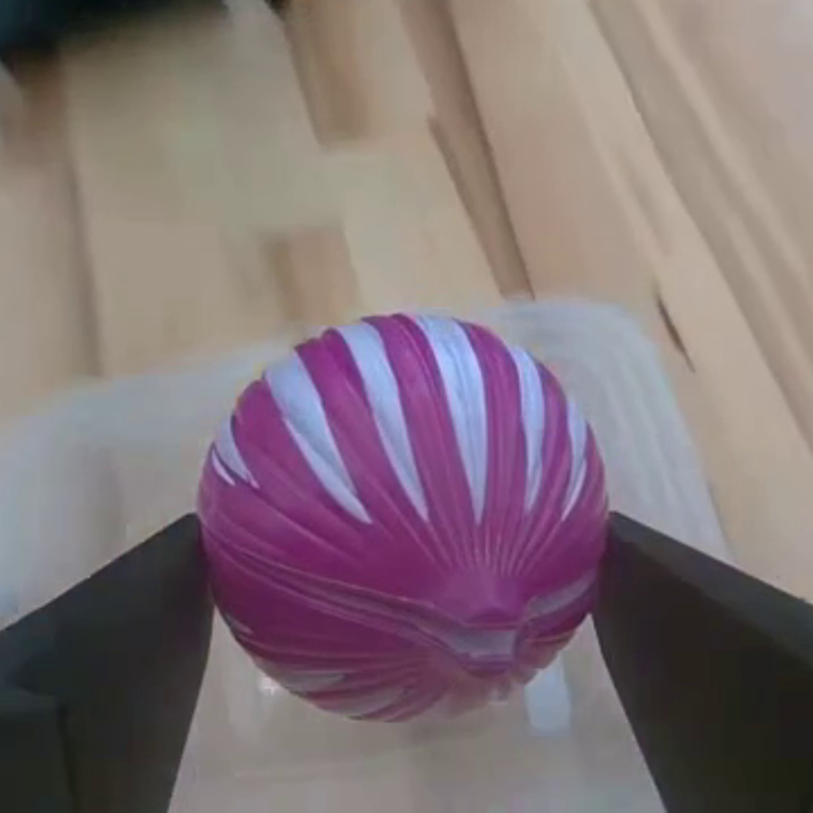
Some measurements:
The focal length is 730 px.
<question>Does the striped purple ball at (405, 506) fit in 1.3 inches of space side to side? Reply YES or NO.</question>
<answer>NO</answer>
